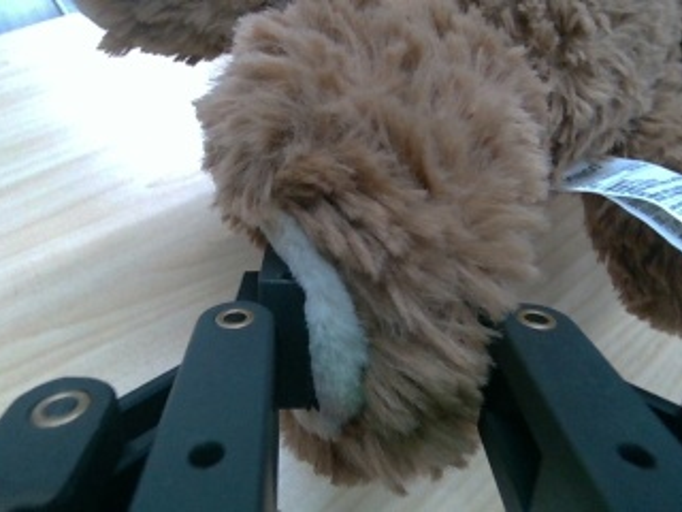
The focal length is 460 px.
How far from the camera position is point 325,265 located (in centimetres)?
8.0

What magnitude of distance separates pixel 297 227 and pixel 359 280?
14 millimetres

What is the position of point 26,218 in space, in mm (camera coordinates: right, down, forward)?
(-168, -20, 242)

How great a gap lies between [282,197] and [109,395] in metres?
0.040

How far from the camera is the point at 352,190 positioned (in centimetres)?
7.8

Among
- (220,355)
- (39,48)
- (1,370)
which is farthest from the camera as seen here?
(39,48)

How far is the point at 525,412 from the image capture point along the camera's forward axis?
0.211 ft

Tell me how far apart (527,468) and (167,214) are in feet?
0.737

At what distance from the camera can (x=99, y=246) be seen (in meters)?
0.235

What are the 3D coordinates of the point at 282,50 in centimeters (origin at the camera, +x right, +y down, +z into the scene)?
(-1.1, -3.8, 8.6)

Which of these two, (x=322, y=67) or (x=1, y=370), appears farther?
(x=1, y=370)

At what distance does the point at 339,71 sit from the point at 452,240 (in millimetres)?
37

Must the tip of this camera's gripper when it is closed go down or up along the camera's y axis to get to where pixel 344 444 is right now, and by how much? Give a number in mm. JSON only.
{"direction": "down", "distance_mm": 39}

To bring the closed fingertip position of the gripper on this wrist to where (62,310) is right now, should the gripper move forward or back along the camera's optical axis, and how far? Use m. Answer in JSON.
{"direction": "forward", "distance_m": 0.105}

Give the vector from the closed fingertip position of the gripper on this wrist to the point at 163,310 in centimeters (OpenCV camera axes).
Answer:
(-8.6, 3.0, 10.8)

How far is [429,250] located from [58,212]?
239 millimetres

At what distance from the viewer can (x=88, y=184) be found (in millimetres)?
258

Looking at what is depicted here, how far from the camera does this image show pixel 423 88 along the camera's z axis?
0.083m

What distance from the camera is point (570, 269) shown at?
0.796 ft

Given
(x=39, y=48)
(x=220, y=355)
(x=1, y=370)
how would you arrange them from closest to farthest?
1. (x=220, y=355)
2. (x=1, y=370)
3. (x=39, y=48)

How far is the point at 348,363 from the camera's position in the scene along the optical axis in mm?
81

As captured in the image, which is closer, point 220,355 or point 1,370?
point 220,355

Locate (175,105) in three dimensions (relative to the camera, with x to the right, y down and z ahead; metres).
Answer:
(-0.109, -0.099, 0.302)

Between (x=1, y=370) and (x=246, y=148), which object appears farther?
(x=1, y=370)

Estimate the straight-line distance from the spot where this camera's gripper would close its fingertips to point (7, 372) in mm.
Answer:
179

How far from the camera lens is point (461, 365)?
0.250 feet

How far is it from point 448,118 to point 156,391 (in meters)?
0.068
